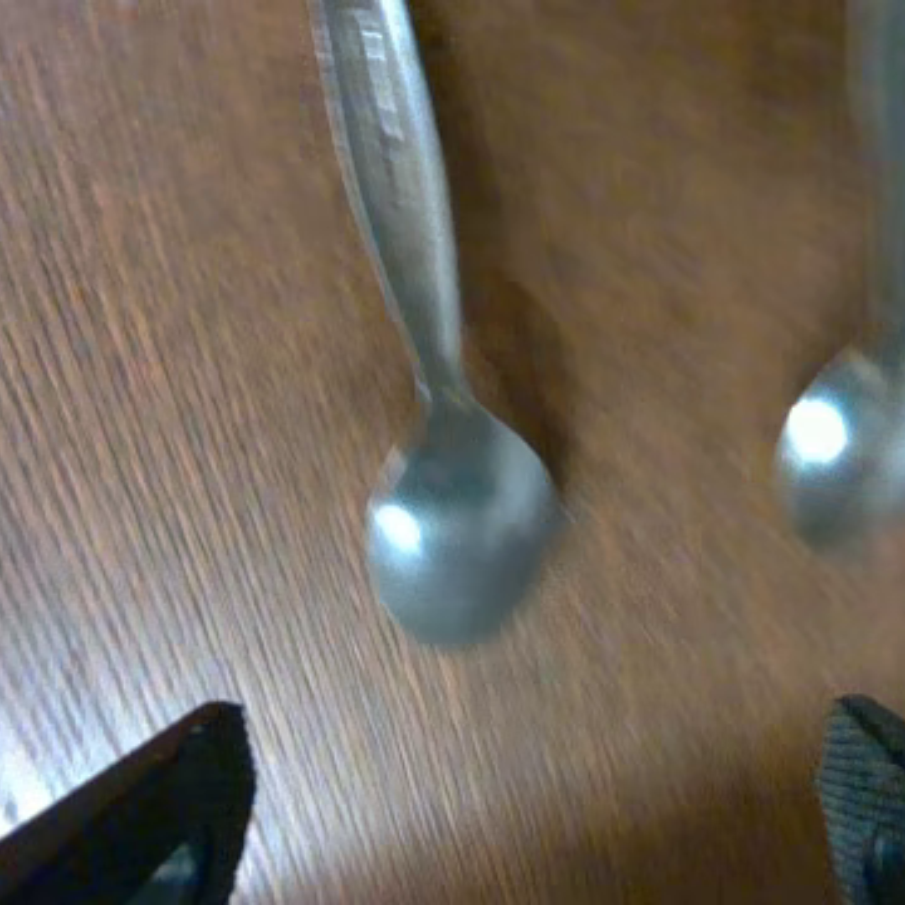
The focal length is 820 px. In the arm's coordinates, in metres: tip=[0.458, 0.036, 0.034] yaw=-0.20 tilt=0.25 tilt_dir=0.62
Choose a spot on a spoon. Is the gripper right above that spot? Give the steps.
Spoon: at (466, 511)
Spot straight below the gripper: (493, 592)
Offset right in the picture ≈ -0.004 m
Offset up in the picture ≈ 0.015 m
Picture right, in the arm's axes = (cos(yaw), sin(yaw)) = (cos(-0.20), sin(-0.20)) = (0.980, -0.199)
Picture up, in the arm's axes = (-sin(yaw), cos(yaw)) = (0.199, 0.980)
Move = offset right × picture right + offset up × picture up = -0.004 × (0.980, -0.199) + 0.015 × (0.199, 0.980) = (-0.001, 0.015) m
Target = tip + move = (0.458, 0.036) + (-0.001, 0.015) = (0.457, 0.051) m
Length of the move = √((-0.001)² + 0.015²) = 0.015 m
Lined up (within 0.02 m)? 0.015 < 0.02, so yes
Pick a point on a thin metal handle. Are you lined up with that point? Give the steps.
Thin metal handle: at (380, 111)
Spot straight below the gripper: (493, 592)
Offset right in the picture ≈ -0.015 m
Offset up in the picture ≈ 0.074 m
Picture right, in the arm's axes = (cos(yaw), sin(yaw)) = (cos(-0.20), sin(-0.20)) = (0.980, -0.199)
Picture up, in the arm's axes = (-sin(yaw), cos(yaw)) = (0.199, 0.980)
Move = offset right × picture right + offset up × picture up = -0.015 × (0.980, -0.199) + 0.074 × (0.199, 0.980) = (0.000, 0.076) m
Target = tip + move = (0.458, 0.036) + (0.000, 0.076) = (0.458, 0.112) m
Length of the move = √(0.000² + 0.076²) = 0.076 m
Lined up (within 0.02 m)? 0.076 ≥ 0.02, so no
